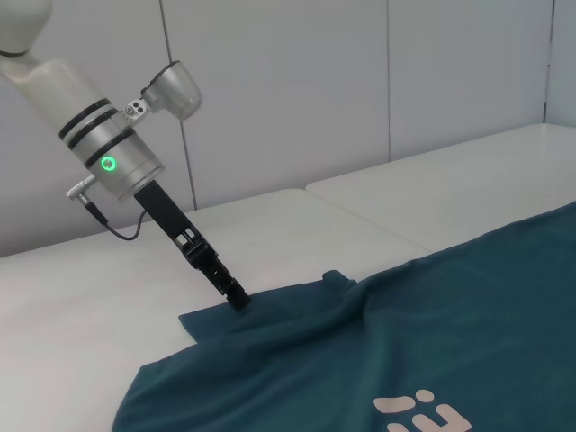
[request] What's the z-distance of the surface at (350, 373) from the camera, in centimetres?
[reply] ~44.7 centimetres
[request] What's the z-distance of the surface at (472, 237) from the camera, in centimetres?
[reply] ~68.7 centimetres
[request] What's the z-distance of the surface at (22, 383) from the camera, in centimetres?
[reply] ~49.1 centimetres
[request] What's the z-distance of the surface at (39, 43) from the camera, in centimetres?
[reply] ~74.0 centimetres
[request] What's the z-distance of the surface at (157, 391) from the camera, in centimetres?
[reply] ~44.6 centimetres
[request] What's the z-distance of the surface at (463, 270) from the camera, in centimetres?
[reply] ~59.8 centimetres
